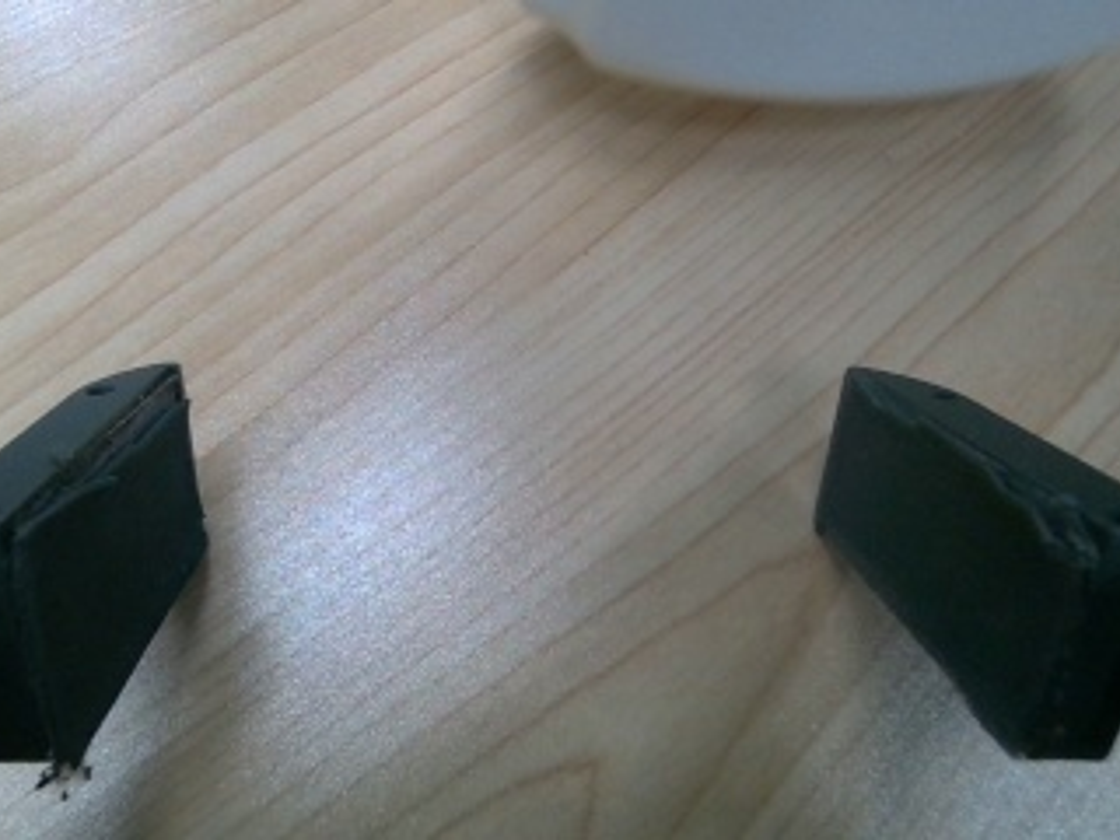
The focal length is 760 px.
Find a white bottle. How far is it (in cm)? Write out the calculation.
Location: (813, 50)
Edges: (582, 50), (1097, 50)
Size in pixels = 1097 − 582 = 515 px
Actual size ≈ 9.5 cm
Distance = focal length × actual size ÷ size in pixels = 760 × 9.5 ÷ 515 = 14.0 cm
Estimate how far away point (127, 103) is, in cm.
13.2
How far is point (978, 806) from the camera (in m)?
0.088
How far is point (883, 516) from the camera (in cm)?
8.3
